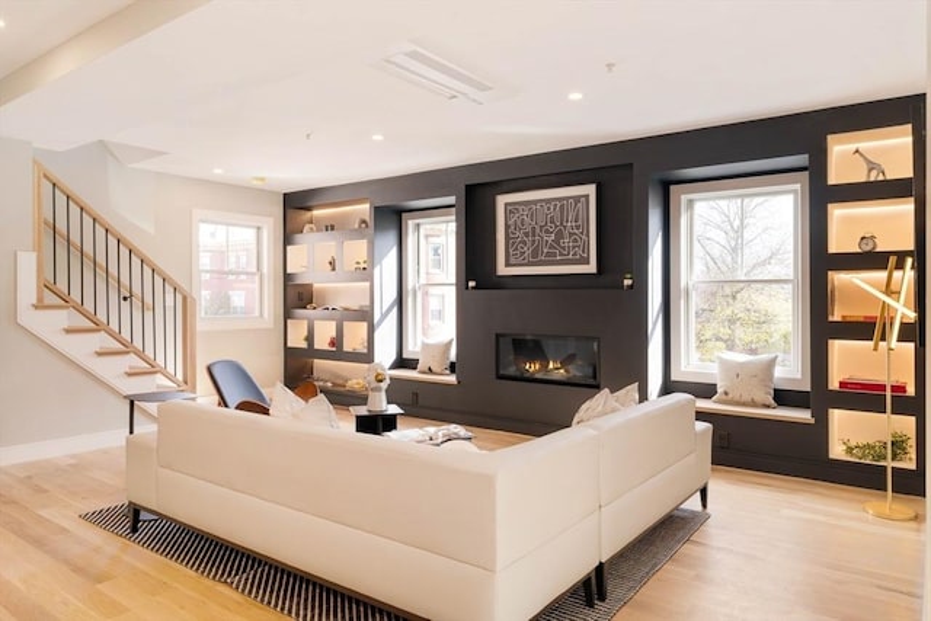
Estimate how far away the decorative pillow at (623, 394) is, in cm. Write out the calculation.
Edges: (611, 396), (638, 384)
Physical size ≈ 16.4 cm
Apparent size = √((638 − 611)² + (396 − 384)²) = 30 px
Focal length ≈ 610 px
Distance from the camera = focal length × physical size / apparent size = 610 × 16.4 / 30 = 333.5 cm
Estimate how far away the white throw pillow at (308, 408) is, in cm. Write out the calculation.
Edges: (270, 398), (336, 414)
Physical size ≈ 34.3 cm
Apparent size = √((336 − 270)² + (414 − 398)²) = 68 px
Distance from the camera = focal length × physical size / apparent size = 610 × 34.3 / 68 = 307.7 cm
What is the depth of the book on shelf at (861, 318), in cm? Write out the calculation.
Edges: (840, 318), (876, 318)
Physical size ≈ 25.9 cm
Apparent size = 876 − 840 = 36 px
Distance from the camera = focal length × physical size / apparent size = 610 × 25.9 / 36 = 438.9 cm
